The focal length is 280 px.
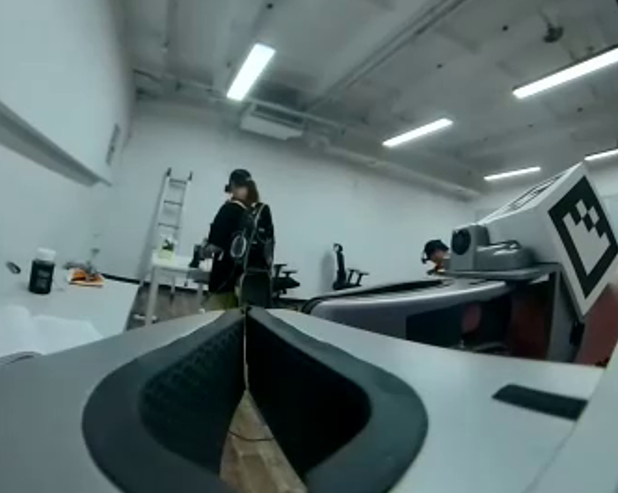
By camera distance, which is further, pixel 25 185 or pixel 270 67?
pixel 270 67

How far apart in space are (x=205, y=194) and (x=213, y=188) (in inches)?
5.93

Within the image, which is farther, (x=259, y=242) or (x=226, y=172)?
(x=226, y=172)

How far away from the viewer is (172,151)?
152.27 inches

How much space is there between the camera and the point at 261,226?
6.626 ft

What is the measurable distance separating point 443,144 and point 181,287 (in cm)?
564.8

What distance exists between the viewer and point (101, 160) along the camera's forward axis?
263.2 cm

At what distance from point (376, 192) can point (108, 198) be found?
15.407 feet

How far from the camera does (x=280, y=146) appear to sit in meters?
4.614

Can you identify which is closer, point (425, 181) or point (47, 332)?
point (47, 332)

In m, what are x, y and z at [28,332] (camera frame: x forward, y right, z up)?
(0.487, -0.639, -0.258)

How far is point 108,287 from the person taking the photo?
112.4 cm

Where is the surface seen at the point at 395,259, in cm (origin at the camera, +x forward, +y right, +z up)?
(560.6, 164.3, -27.4)

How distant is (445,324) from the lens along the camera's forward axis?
0.438ft

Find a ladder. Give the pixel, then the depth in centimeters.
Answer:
(168, 226), 392.1 centimeters

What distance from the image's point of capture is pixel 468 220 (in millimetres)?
6550

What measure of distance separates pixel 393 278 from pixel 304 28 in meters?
4.534

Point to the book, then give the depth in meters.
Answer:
(25, 335), 0.447 meters

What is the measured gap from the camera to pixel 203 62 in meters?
2.992
